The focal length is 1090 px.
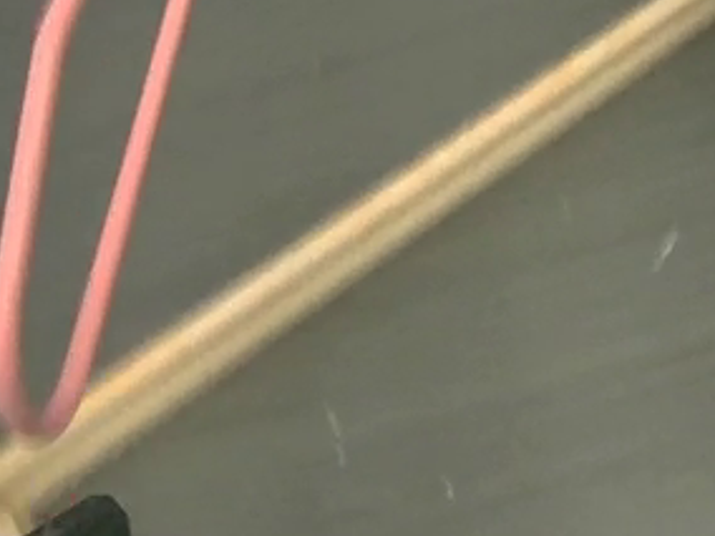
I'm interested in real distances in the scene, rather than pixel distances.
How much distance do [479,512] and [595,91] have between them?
207 mm

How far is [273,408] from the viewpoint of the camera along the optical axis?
537 mm

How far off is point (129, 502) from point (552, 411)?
0.207 metres

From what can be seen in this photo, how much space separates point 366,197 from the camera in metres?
0.528

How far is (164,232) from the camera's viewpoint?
1.862 ft

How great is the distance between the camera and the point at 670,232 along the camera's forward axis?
0.508m

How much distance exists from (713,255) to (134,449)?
0.963ft

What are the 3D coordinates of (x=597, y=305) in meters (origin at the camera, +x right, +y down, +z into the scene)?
(0.114, 0.017, 0.510)

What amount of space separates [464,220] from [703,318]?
12.3 centimetres

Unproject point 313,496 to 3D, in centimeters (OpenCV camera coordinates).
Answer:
(-1.9, 10.6, 52.5)

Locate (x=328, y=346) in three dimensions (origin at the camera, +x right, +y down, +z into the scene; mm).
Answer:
(-12, 37, 537)

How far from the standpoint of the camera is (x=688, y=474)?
0.487m

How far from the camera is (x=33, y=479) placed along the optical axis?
0.545 metres

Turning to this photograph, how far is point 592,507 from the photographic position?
0.495 metres

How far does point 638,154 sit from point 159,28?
0.263 metres

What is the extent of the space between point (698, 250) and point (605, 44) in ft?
0.357

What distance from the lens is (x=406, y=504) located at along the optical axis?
0.514 meters

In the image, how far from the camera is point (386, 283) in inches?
21.08
